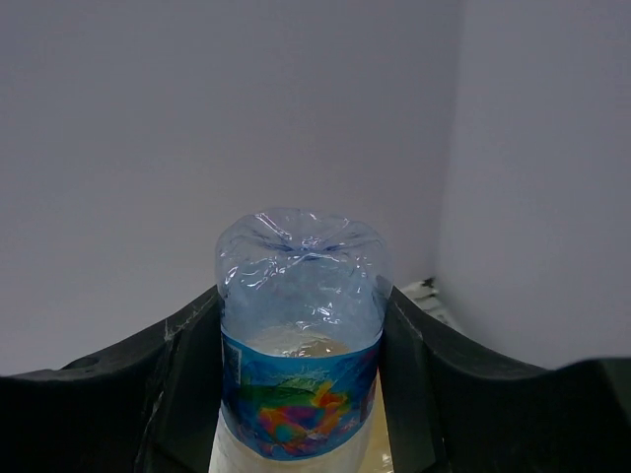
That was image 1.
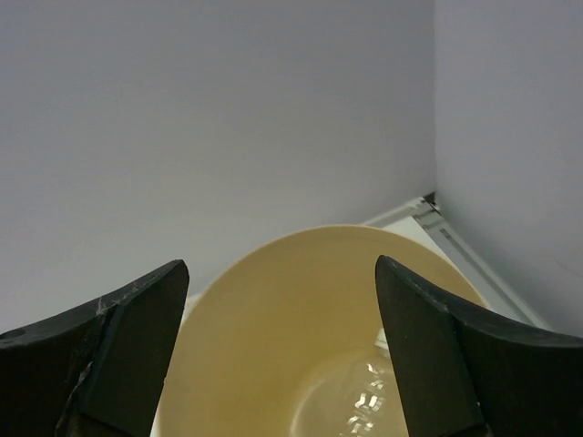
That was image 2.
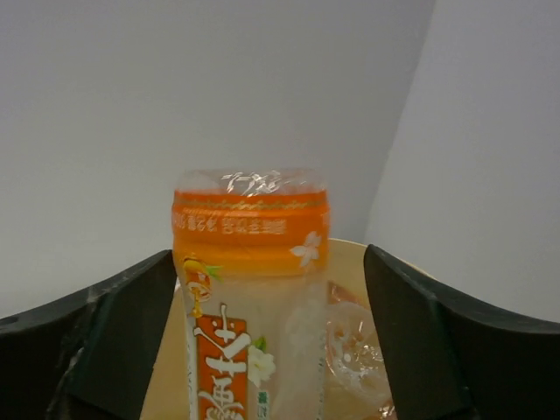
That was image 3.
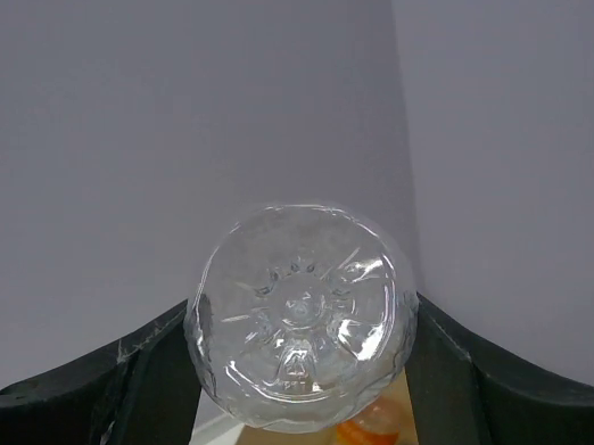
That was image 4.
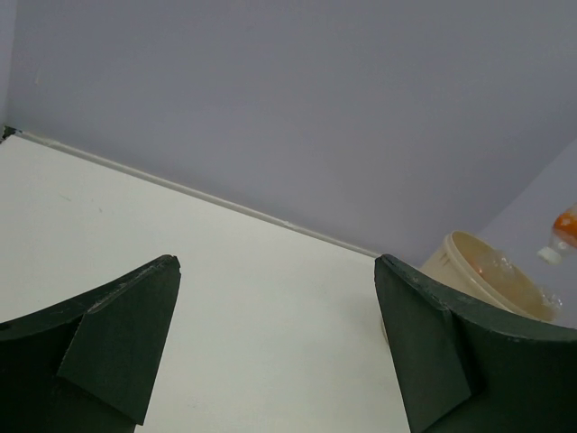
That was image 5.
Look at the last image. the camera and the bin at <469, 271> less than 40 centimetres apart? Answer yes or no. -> No.
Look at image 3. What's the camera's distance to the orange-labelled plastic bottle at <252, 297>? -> 11.8 centimetres.
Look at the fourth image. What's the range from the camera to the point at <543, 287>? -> 49.9 centimetres from the camera.
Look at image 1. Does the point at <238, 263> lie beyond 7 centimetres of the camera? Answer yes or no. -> Yes.
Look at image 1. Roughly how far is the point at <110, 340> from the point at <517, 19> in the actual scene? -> approx 65.0 centimetres
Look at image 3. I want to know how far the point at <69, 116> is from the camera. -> 35.2 centimetres or so.
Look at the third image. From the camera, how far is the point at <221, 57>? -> 37.0 centimetres.
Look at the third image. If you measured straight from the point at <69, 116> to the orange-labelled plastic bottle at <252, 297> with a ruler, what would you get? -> ~33.8 centimetres
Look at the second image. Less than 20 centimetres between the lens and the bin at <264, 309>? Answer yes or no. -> No.
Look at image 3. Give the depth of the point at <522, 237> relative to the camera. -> The point at <522, 237> sits about 38.6 centimetres away.
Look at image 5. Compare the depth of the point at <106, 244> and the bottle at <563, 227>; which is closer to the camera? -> The nearer one is the bottle at <563, 227>.
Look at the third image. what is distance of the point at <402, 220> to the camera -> Looks like 57.4 centimetres.
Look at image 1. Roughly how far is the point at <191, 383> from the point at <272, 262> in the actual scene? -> 4.5 centimetres
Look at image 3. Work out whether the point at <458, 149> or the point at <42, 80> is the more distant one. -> The point at <458, 149>, it's more distant.
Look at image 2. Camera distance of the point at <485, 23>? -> I'd say 36.2 centimetres.
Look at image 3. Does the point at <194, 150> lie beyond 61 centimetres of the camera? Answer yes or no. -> No.
